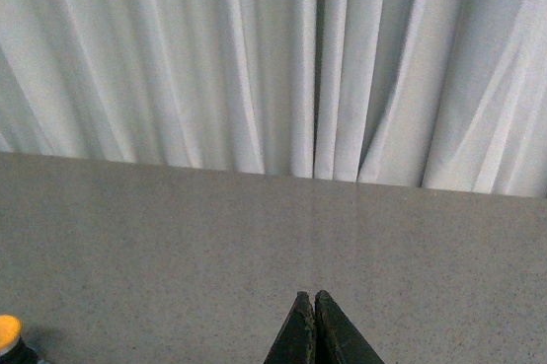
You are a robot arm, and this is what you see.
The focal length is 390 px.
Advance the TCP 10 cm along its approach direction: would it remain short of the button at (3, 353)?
yes
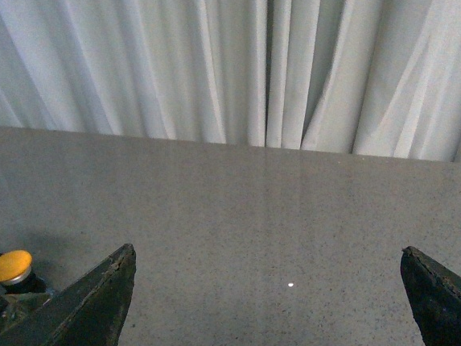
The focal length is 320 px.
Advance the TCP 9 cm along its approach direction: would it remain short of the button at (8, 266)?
yes
